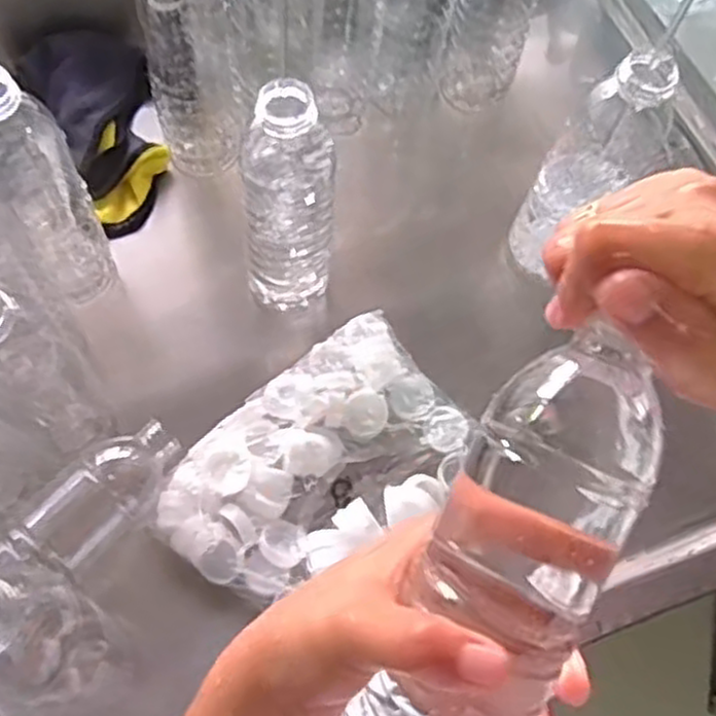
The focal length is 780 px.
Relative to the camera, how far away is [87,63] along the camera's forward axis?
2.058 feet

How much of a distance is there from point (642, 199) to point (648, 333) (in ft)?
0.180

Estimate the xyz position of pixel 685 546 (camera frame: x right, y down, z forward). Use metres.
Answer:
(0.221, 0.128, 0.541)

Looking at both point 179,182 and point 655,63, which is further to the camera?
point 179,182

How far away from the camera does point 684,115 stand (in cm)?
70.5

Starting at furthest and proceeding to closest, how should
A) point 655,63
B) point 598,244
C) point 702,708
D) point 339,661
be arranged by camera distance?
point 702,708
point 655,63
point 339,661
point 598,244

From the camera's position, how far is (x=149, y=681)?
1.655 ft

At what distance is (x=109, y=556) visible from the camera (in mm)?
514

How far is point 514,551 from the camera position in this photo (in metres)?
0.289

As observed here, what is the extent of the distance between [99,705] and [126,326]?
0.895 ft

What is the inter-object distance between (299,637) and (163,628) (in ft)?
0.931

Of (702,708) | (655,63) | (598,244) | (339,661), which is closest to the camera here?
(598,244)

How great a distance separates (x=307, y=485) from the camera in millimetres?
529

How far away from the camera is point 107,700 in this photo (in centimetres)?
48.8

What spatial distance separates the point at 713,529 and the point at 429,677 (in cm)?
37.7

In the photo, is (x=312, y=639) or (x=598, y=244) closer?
(x=598, y=244)

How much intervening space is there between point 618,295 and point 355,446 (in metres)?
0.332

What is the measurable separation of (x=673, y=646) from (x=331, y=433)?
1086mm

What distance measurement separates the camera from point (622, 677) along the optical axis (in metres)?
1.371

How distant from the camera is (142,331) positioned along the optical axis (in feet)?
2.014

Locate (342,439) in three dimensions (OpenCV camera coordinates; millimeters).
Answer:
(-12, 57, 547)

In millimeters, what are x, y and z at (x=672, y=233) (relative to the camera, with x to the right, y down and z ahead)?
(92, -37, 235)

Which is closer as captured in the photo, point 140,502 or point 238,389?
point 140,502
